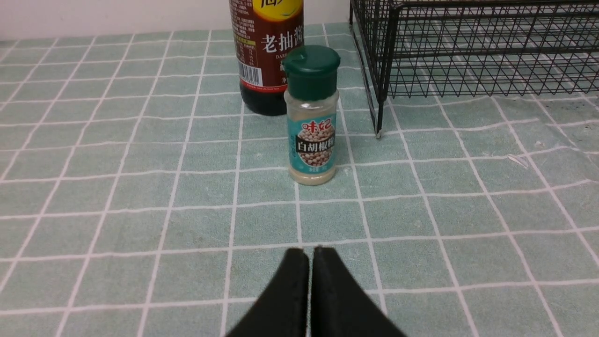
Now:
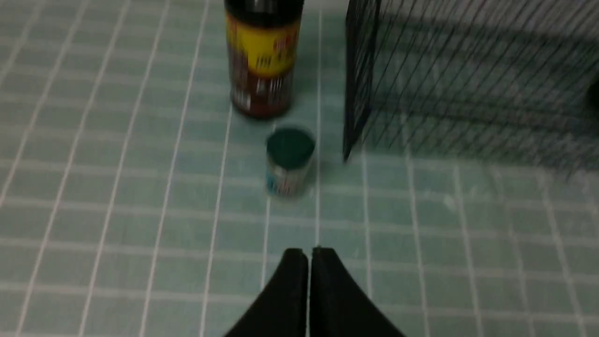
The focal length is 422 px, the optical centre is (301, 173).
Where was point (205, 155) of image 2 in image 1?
[217, 151]
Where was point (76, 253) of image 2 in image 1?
[60, 262]
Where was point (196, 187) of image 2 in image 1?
[209, 181]
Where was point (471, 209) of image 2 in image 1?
[549, 165]
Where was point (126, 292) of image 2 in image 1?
[120, 300]
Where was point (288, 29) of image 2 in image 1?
out of view
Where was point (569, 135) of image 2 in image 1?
out of view
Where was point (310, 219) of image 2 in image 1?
[350, 197]
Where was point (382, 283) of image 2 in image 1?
[462, 254]
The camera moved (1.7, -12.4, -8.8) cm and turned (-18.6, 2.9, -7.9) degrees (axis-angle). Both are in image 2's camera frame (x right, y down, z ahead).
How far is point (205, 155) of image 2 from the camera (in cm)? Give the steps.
In image 1: (217, 151)
Lens distortion: small
With the camera's turn undone = (217, 151) rotated by (18.6, -2.9, 7.9) degrees = (201, -9)
Parallax in y = -9 - 155 = -164 px
Pixels from centre = -9 - 173 = -182 px
Depth = (focal length * move down - pixels from centre * move ahead) / parallax = (422 * (-12.4) - (-182) * (-8.8)) / (-164) = (-5232.8 - 1601.6) / (-164) = -6834.4 / (-164) = 41.7 cm
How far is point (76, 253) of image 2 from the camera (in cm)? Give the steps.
In image 1: (60, 262)
Lens distortion: small
With the camera's turn undone = (60, 262) rotated by (18.6, -2.9, 7.9) degrees = (31, 88)
Parallax in y = 88 - 253 = -165 px
Pixels from centre = 88 - 173 = -85 px
Depth = (focal length * move down - pixels from centre * move ahead) / parallax = (422 * (-12.4) - (-85) * (-8.8)) / (-165) = (-5232.8 - 748) / (-165) = -5980.8 / (-165) = 36.2 cm
